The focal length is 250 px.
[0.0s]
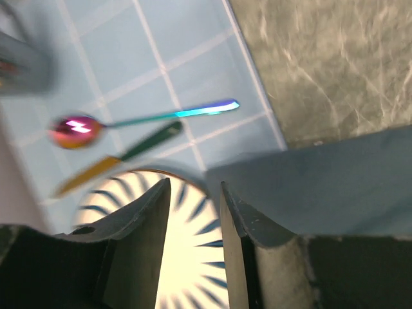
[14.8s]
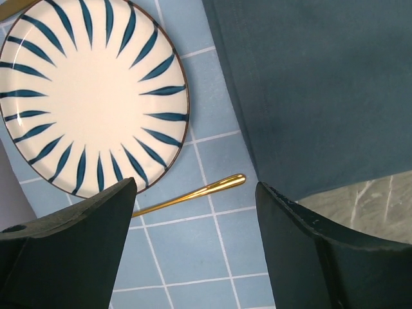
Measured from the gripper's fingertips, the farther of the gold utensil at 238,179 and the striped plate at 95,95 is the striped plate.
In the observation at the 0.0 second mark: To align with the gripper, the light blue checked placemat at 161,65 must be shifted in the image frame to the right.
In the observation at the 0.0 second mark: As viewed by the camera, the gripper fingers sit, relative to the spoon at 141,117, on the right.
